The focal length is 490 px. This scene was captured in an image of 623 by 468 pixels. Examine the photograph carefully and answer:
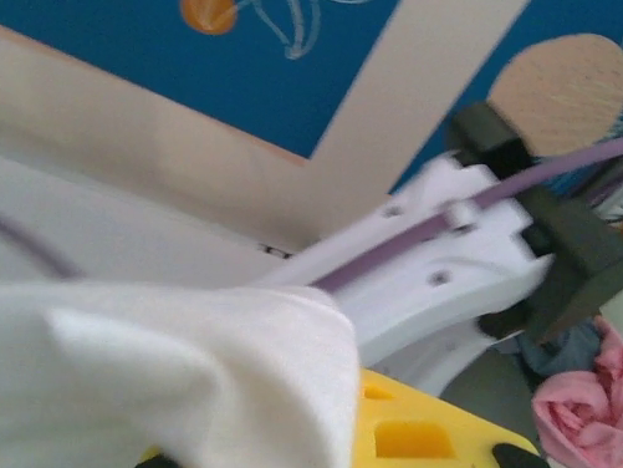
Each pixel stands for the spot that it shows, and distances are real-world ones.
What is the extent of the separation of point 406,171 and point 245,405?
0.632 metres

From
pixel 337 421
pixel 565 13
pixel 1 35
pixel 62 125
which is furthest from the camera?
pixel 62 125

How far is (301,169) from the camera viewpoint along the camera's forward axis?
0.684 meters

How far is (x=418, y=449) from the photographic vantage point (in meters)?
0.074

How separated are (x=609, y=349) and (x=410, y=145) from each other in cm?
43.6

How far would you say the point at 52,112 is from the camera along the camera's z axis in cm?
65.0

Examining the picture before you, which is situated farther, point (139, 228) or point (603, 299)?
point (139, 228)

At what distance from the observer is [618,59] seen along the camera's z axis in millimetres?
545

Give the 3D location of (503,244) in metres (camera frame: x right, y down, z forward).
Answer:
(0.074, 0.004, 0.187)

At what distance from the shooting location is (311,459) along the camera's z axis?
6.2 centimetres

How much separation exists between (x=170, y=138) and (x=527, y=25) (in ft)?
1.532

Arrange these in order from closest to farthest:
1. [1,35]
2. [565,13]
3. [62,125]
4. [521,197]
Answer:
[521,197]
[565,13]
[1,35]
[62,125]

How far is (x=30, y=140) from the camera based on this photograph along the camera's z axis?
66.6 centimetres

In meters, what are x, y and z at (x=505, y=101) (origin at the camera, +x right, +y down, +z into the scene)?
(0.242, -0.165, 0.591)

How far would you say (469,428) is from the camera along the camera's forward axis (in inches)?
2.70

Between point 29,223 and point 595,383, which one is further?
point 595,383

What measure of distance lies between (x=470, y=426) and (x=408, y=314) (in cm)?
11.5

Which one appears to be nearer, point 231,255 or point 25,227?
point 25,227

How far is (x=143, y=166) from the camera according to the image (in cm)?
70.0

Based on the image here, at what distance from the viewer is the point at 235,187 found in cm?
71.3

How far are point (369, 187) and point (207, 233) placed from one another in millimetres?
236

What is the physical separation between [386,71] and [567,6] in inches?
8.27

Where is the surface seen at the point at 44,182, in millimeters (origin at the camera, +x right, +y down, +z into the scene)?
(-331, -64, 614)
